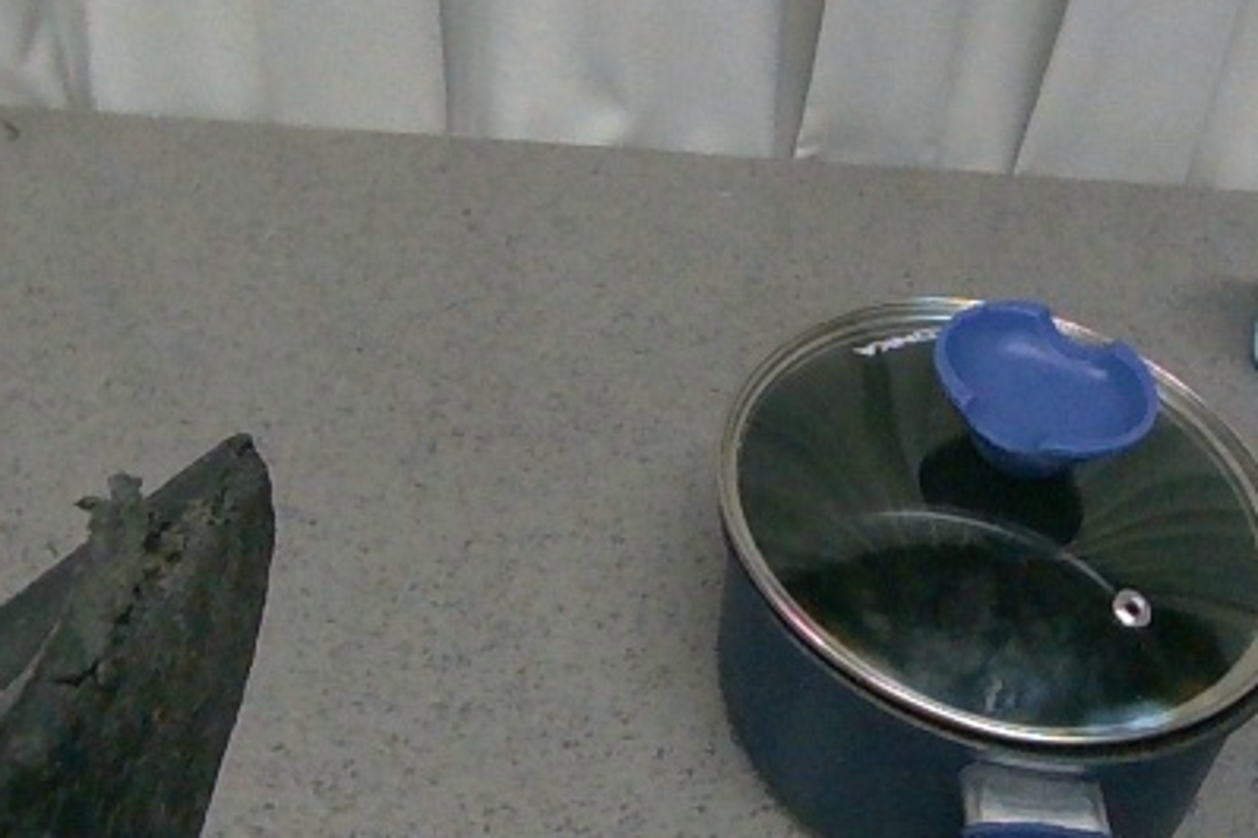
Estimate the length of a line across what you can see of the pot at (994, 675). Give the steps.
True span ~ 13.5 cm
Edge pixels: (727, 542), (1230, 729)
Apparent span = sqrt((1230 - 727)**2 + (729 - 542)**2) = 537 px
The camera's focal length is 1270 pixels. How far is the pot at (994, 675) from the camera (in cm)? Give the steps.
Depth = focal length * true span / apparent span = 1270 * 13.5 / 537 = 31.9 cm
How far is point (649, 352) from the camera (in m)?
0.560
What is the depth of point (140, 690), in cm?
7.7
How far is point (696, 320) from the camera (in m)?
0.583
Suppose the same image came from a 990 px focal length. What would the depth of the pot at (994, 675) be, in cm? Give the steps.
Depth = focal length * true span / apparent span = 990 * 13.5 / 537 = 24.9 cm
